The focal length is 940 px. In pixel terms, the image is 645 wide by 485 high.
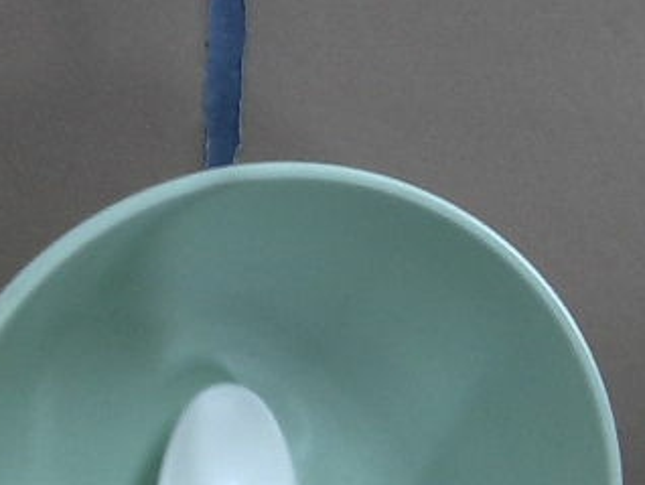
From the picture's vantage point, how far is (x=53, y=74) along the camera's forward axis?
21.3 cm

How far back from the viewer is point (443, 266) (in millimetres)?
202

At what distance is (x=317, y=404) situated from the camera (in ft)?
0.71

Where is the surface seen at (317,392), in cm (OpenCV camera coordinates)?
(-0.1, 3.5, 21.6)

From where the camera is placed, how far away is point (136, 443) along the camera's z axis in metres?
0.20

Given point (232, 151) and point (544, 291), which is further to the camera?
point (232, 151)

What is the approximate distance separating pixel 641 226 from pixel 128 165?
13.2cm

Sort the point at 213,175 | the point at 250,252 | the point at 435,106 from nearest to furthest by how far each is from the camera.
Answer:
the point at 213,175, the point at 250,252, the point at 435,106

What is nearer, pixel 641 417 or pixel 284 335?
pixel 284 335

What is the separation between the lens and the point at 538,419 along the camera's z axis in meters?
0.21

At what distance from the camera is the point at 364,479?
218mm

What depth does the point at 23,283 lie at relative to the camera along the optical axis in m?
0.17

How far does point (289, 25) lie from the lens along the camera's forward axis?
0.23 meters

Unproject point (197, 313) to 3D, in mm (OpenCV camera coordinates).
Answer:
(-27, 15, 204)

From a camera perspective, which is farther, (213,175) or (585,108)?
(585,108)

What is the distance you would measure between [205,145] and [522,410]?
0.09m

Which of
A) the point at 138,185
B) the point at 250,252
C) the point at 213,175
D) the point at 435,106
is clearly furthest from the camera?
the point at 435,106

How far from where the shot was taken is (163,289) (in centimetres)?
19.8

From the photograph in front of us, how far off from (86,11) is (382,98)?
7.3 centimetres

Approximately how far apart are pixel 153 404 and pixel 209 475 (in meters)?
0.02

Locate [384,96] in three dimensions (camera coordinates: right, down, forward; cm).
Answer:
(1.5, -3.5, 23.4)

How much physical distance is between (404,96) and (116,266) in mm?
87

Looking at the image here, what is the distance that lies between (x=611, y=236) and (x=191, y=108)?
0.367 ft
